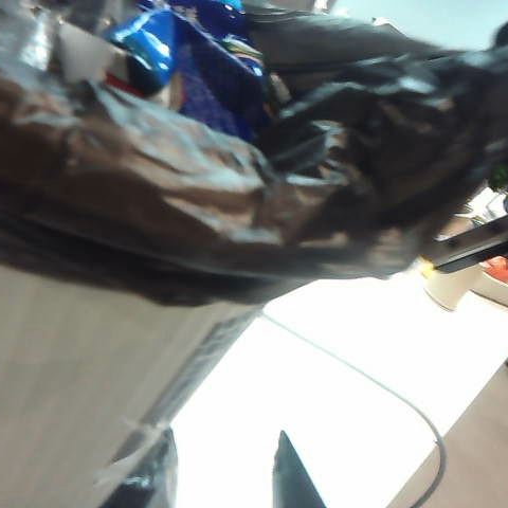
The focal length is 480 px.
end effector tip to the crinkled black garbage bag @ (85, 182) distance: 0.059 meters
